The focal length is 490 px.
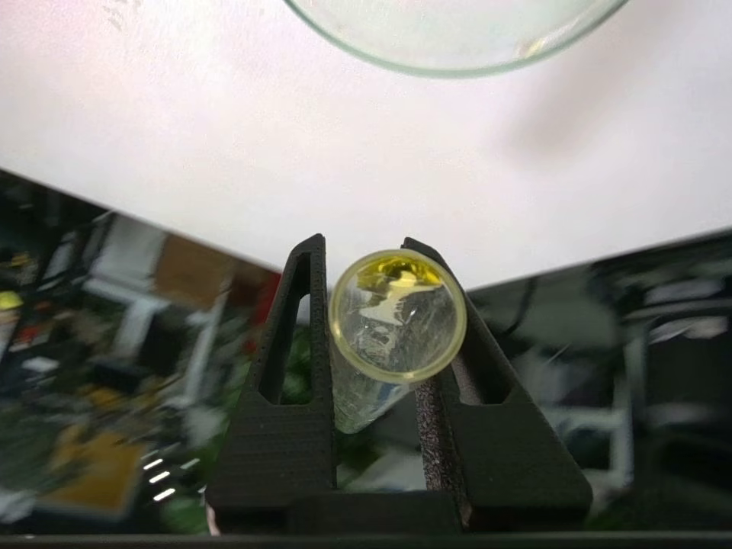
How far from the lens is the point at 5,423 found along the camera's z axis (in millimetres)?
2561

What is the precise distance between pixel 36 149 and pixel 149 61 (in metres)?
0.199

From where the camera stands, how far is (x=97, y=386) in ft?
8.356

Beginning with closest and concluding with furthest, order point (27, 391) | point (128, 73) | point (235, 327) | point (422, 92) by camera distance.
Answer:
1. point (422, 92)
2. point (128, 73)
3. point (27, 391)
4. point (235, 327)

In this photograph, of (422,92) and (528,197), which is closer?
(422,92)

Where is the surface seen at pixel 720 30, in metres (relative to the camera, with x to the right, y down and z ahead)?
(0.106, -0.073, 0.155)

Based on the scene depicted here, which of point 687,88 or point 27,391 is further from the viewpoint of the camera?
point 27,391

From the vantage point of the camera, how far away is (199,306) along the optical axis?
2359 mm

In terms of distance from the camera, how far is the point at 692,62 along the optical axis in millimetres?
167

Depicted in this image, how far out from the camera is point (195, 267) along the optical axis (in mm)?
2369

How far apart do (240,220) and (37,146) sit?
165 millimetres

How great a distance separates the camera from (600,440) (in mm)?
2647

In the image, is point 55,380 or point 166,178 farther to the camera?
point 55,380

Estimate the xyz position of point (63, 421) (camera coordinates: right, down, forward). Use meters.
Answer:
(-1.637, 0.796, 2.524)

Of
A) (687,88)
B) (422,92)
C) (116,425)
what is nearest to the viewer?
(687,88)

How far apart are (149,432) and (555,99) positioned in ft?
10.008

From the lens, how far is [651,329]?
1.103ft

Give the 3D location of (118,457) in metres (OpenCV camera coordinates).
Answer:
(-1.443, 1.070, 2.749)

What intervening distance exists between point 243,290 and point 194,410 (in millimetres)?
960

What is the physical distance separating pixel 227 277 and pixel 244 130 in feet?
7.397

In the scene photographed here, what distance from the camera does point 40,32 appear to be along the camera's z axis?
0.229 meters

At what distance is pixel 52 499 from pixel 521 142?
3599 mm

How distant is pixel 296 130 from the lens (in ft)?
0.845
